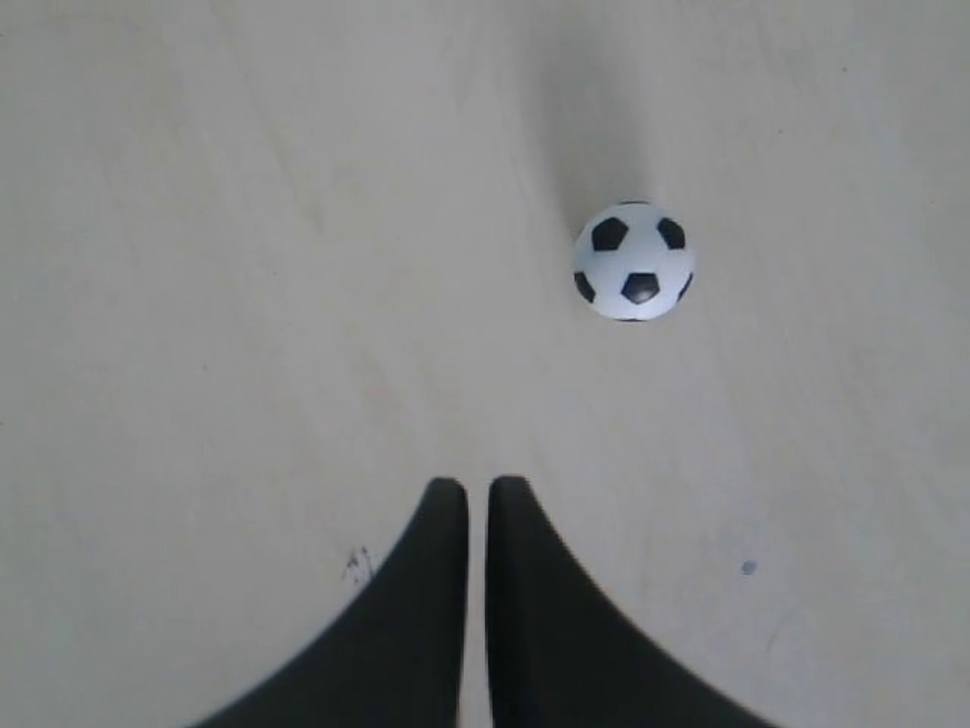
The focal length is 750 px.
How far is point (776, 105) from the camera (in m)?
0.239
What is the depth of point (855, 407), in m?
0.241
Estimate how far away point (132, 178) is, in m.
0.242
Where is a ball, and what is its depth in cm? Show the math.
Position in the image: (634, 260)
Opposite edges: (589, 221), (675, 306)
Apparent span = √((675 - 589)² + (306 - 221)²) = 121 px
Physical span ≈ 3.5 cm
Depth = focal length · physical span / apparent span = 750 · 3.5 / 121 = 21.7 cm
